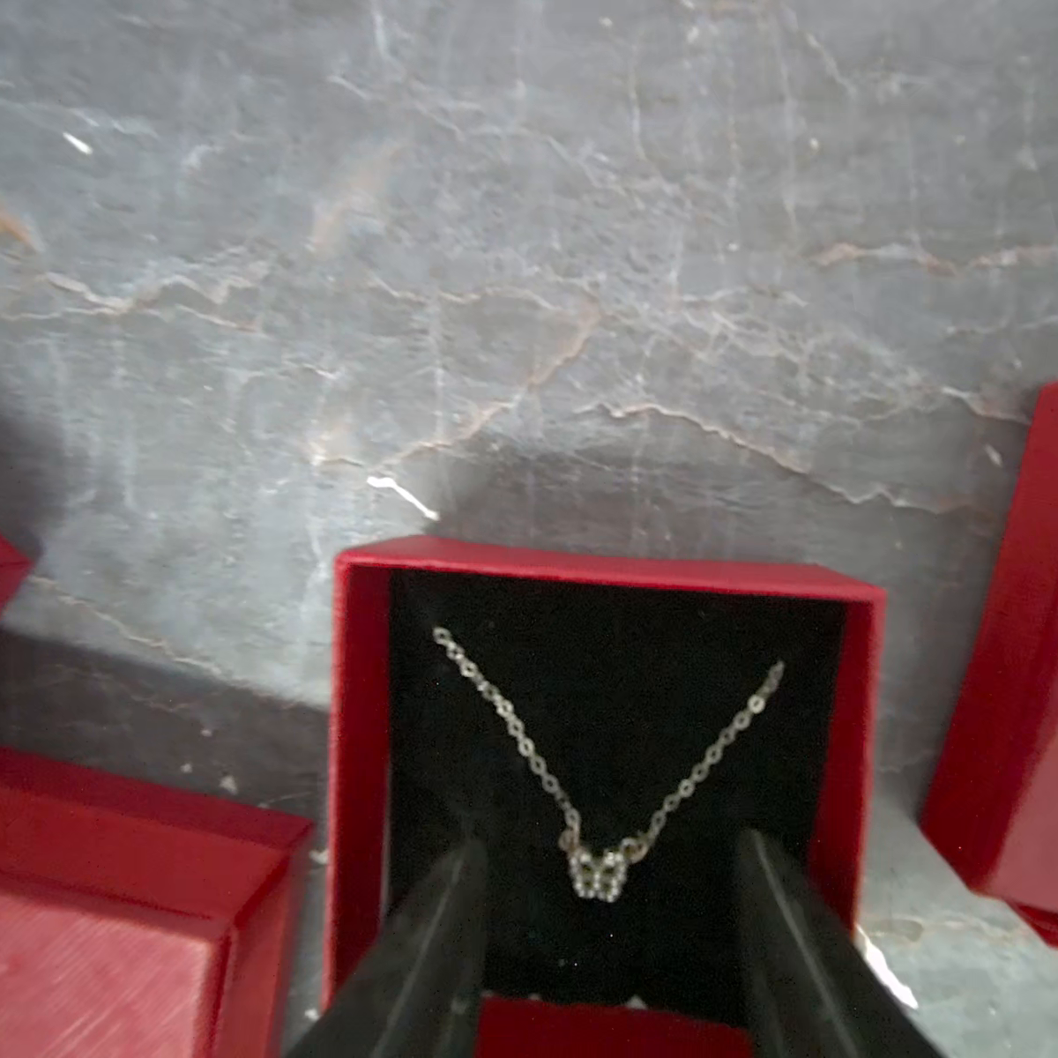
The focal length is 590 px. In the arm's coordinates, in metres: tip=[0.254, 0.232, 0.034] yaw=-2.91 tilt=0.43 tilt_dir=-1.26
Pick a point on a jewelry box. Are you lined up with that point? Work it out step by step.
Jewelry box: pixel (357, 732)
Spot straight below the gripper: (616, 808)
Gap right in the image ≈ -0.043 m
Gap up in the image ≈ 0.018 m
Image right, in the arm's axes = (cos(yaw), sin(yaw)) = (cos(-2.91), sin(-2.91)) = (-0.973, -0.230)
Image up, in the arm's axes = (-sin(yaw), cos(yaw)) = (0.230, -0.973)
Move = gap right * image right + gap up * image up = -0.043 * (-0.973, -0.230) + 0.018 * (0.230, -0.973) = (0.046, -0.008) m
Goal = tip + move = (0.254, 0.232) + (0.046, -0.008) = (0.300, 0.224) m
Length of the move = sqrt(0.046^2 + (-0.008)^2) = 0.047 m
Lined up (within 0.02 m)? 0.047 >= 0.02, so no
